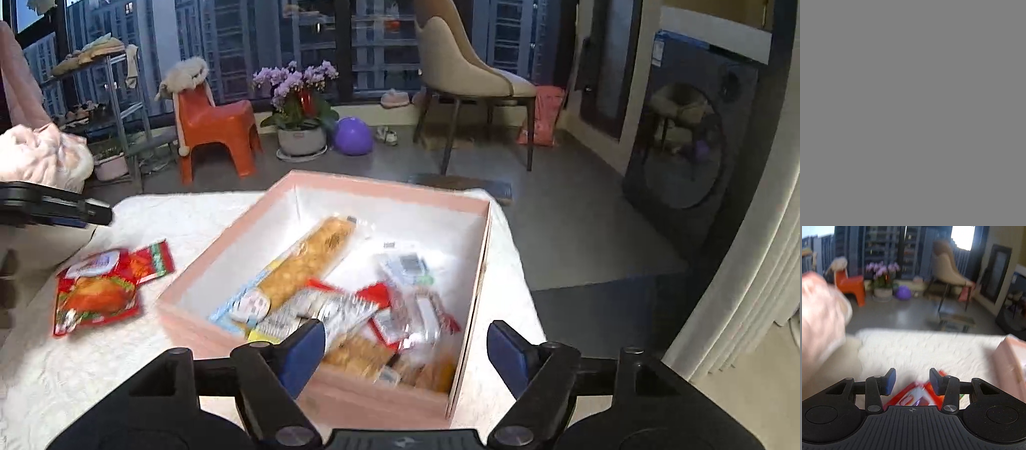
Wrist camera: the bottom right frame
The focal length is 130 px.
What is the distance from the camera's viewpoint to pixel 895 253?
1.622 meters

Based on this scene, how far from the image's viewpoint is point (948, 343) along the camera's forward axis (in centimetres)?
30.0

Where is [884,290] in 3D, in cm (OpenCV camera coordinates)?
(-37.0, -61.2, 154.8)

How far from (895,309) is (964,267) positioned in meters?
1.497

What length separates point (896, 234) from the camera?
1.416 m

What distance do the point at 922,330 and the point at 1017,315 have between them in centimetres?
120.2

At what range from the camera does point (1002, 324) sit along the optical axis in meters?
1.454

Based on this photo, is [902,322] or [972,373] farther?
[902,322]

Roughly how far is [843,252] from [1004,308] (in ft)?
8.089

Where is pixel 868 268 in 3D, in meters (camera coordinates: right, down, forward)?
(-0.541, -0.834, 1.325)

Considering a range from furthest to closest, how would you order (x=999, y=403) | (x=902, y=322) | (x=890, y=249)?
(x=890, y=249) > (x=902, y=322) > (x=999, y=403)

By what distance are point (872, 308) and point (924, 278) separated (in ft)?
3.060

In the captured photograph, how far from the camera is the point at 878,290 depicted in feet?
5.064

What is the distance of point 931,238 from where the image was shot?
58.43 inches

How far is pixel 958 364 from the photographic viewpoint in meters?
0.256

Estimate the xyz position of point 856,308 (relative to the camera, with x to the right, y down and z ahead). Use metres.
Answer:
(-0.695, -0.361, 1.446)

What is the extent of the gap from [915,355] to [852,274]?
195.6 centimetres

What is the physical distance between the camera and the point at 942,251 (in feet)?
3.791

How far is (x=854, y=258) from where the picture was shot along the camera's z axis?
1543mm

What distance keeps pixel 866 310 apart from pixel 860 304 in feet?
0.522

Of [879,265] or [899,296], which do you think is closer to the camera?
[879,265]

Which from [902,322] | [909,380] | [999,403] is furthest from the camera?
[902,322]

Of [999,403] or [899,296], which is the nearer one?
[999,403]
